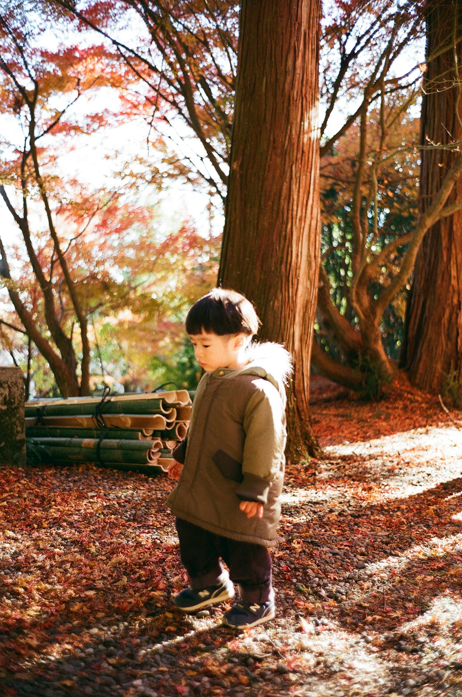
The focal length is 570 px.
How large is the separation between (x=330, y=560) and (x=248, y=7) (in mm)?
3985

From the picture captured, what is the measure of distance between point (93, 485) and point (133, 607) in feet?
5.51

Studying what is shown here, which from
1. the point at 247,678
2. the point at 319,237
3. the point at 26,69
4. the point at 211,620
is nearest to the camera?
the point at 247,678

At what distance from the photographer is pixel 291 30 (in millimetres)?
4277

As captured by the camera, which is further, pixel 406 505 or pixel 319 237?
pixel 319 237

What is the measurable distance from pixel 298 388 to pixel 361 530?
4.95 feet

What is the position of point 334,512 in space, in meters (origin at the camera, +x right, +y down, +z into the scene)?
(0.66, 1.04, 3.65)

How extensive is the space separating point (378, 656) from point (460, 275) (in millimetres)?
6516

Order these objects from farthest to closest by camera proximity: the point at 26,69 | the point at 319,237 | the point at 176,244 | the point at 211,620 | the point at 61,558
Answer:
1. the point at 176,244
2. the point at 26,69
3. the point at 319,237
4. the point at 61,558
5. the point at 211,620

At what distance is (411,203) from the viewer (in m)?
10.1

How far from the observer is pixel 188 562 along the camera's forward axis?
2.33 m

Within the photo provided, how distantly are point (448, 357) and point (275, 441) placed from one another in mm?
6282

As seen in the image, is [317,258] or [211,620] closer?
[211,620]

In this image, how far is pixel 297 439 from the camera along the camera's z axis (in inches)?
185

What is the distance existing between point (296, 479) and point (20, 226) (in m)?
4.67

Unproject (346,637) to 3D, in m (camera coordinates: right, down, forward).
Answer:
(0.46, 1.15, 2.28)

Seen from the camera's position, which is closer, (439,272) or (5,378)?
(5,378)

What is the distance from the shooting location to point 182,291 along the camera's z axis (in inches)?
340

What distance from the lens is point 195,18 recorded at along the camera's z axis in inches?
255

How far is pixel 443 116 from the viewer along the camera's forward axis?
7.48 m

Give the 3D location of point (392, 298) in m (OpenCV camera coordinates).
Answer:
(2.28, -0.71, 8.11)

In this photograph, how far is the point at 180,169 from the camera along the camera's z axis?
7562 millimetres

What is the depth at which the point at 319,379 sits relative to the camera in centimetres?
1055
